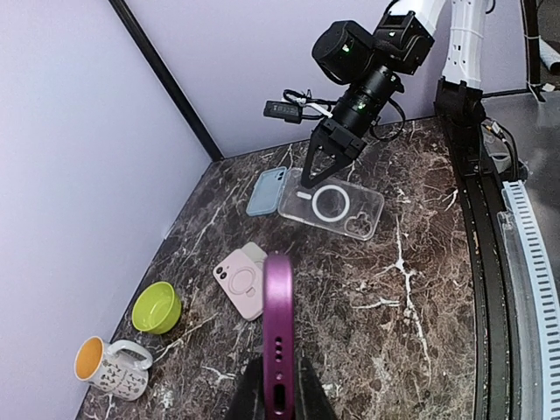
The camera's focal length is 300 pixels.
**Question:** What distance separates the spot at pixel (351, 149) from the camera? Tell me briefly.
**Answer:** The depth of the spot at pixel (351, 149) is 37.1 centimetres.

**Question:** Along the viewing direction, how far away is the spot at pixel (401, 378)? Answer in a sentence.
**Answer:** As far as I can tell, the spot at pixel (401, 378) is 31.3 centimetres from the camera.

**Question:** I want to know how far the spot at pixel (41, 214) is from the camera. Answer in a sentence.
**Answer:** The camera sees the spot at pixel (41, 214) at a depth of 51.5 centimetres.

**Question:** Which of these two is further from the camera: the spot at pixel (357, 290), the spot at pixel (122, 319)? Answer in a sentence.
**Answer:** Depth comparison of the spot at pixel (357, 290) and the spot at pixel (122, 319): the farther is the spot at pixel (122, 319).

